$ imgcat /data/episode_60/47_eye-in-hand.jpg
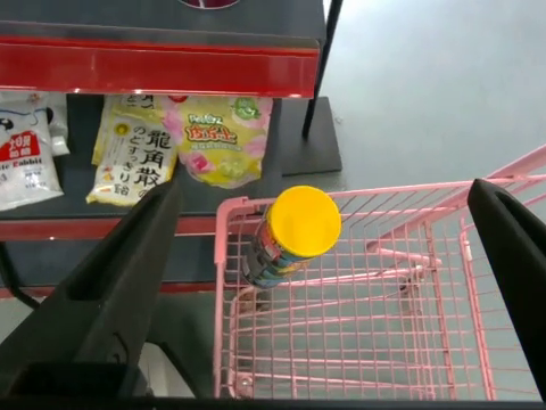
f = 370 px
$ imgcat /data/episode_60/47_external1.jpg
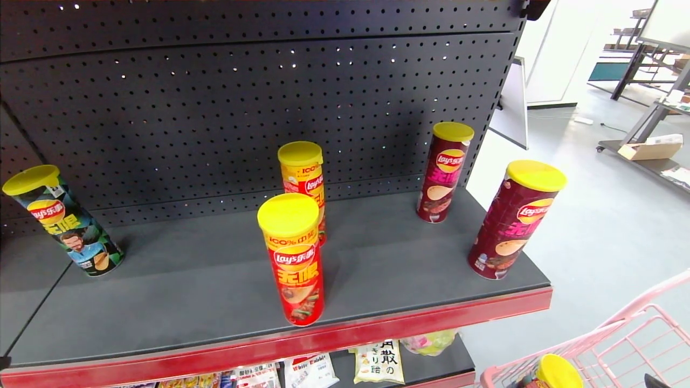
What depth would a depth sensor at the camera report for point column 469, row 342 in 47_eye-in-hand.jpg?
110.1 centimetres.
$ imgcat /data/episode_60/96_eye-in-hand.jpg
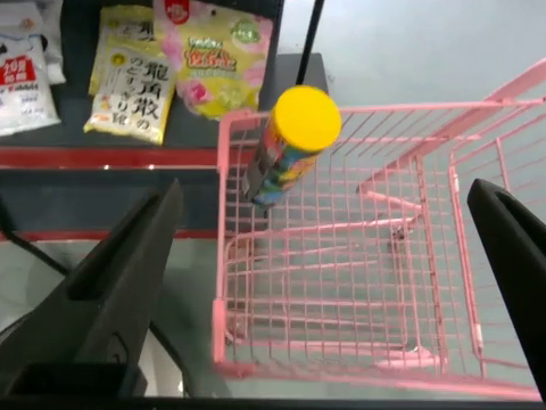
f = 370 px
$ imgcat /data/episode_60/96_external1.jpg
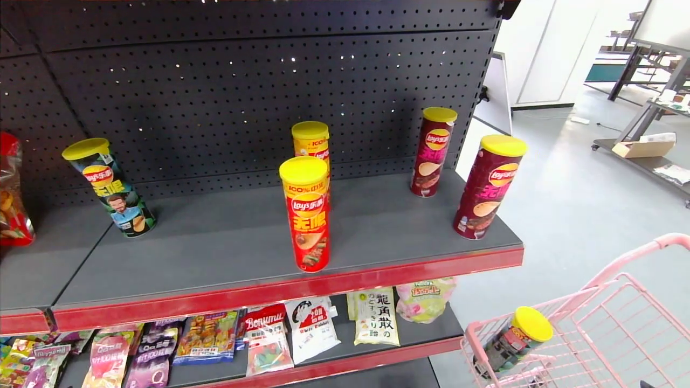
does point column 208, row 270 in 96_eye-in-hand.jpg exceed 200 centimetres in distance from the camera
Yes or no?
No.
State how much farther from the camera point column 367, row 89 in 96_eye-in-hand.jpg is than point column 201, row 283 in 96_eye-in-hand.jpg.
30.5 centimetres.
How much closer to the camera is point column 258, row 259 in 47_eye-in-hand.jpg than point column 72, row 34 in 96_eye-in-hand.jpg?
27.1 centimetres.
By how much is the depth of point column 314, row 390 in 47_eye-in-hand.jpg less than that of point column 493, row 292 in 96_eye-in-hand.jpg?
19.1 centimetres.
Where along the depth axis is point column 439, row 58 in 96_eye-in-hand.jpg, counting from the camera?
143.6 centimetres.
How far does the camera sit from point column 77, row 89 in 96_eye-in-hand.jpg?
66.9 centimetres.
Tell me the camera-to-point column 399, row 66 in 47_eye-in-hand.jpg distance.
144.8 centimetres.
